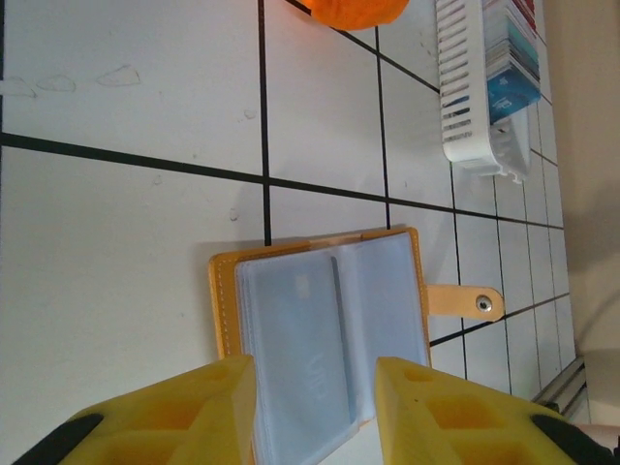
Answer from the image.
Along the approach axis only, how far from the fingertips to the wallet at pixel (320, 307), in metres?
~0.080 m

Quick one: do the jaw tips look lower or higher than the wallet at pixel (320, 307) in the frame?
lower

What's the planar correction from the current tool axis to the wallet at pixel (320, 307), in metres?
right 0.004 m; down 0.040 m

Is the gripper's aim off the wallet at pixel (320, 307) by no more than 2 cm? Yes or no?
no

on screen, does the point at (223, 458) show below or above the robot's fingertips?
below

